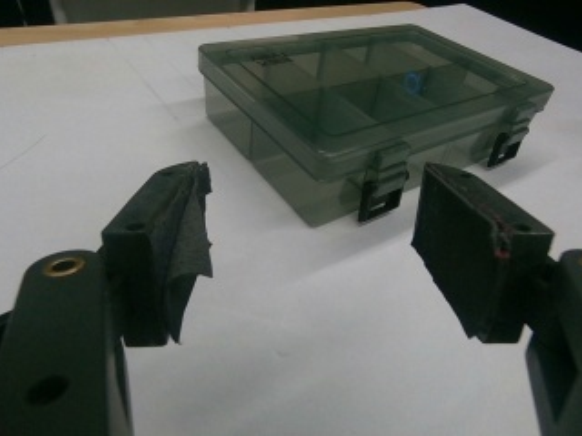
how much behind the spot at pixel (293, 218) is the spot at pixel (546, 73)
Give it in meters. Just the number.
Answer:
0.229
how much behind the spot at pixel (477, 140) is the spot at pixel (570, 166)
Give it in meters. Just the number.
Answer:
0.044
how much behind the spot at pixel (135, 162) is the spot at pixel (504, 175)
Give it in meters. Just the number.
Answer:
0.041
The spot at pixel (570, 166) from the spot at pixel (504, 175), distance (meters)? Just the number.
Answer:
0.065
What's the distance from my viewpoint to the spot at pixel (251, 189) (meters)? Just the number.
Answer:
0.219
